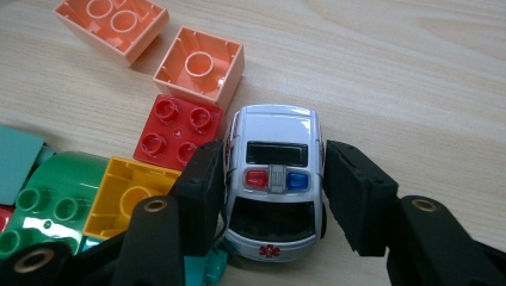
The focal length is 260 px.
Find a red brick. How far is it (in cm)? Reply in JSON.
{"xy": [178, 130], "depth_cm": 11.3}
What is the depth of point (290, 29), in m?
0.150
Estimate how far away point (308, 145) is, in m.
0.076
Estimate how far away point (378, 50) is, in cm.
14.5
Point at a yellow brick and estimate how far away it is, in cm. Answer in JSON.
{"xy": [128, 197], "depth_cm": 10.4}
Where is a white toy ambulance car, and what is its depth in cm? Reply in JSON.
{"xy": [275, 179], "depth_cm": 7.0}
